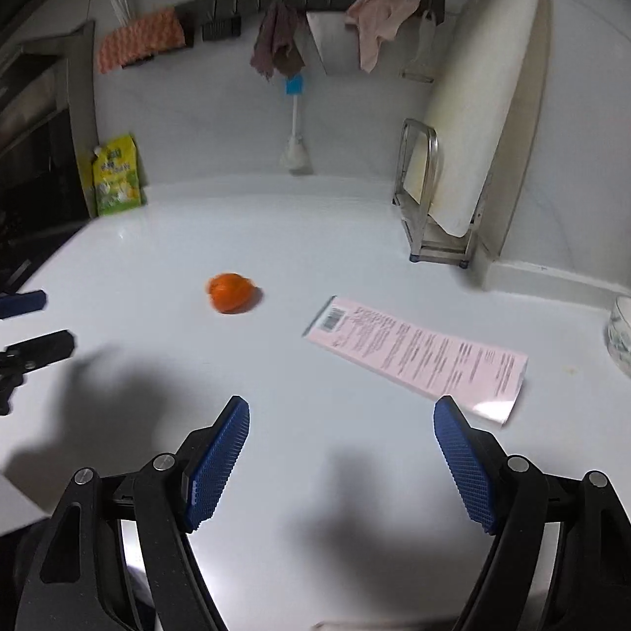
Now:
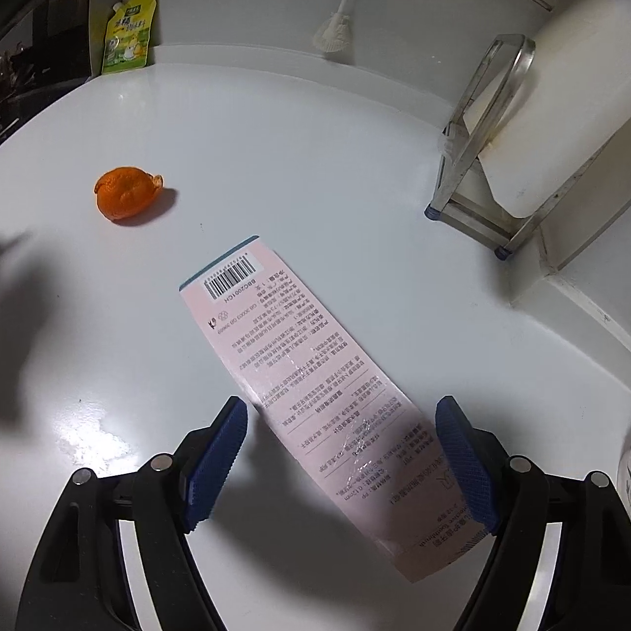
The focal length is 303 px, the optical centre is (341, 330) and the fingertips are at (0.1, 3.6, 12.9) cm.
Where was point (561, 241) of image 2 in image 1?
[493, 237]
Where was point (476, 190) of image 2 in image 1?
[433, 233]
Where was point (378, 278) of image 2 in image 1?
[406, 301]
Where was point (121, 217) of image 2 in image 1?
[232, 307]
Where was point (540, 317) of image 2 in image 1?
[504, 288]
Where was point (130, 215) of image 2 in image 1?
[239, 305]
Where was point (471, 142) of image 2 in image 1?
[422, 207]
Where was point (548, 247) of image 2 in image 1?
[487, 245]
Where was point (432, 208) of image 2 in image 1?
[413, 255]
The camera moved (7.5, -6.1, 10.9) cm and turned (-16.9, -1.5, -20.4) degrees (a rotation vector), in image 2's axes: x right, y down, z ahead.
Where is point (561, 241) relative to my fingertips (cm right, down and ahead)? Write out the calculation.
Match in image 1: (493, 237)
Lens distortion: too large to triangulate
Estimated depth ≈ 17.2 cm
Right of the camera ≈ 16.2 cm
Down from the camera ≈ -6.6 cm
Offset = (right, down, depth) − fingertips = (16.2, -6.6, 17.2) − (0.1, 3.6, 12.9) = (16.1, -10.2, 4.3) cm
Between the fingers? no
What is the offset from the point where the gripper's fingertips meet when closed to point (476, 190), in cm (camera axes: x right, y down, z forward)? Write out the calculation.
Match in image 1: (433, 233)
Lens distortion: too large to triangulate
Estimated depth ≈ 21.1 cm
Right of the camera ≈ 11.0 cm
Down from the camera ≈ -11.5 cm
Offset = (right, down, depth) − fingertips = (11.0, -11.5, 21.1) − (0.1, 3.6, 12.9) = (10.9, -15.1, 8.2) cm
Between the fingers? no
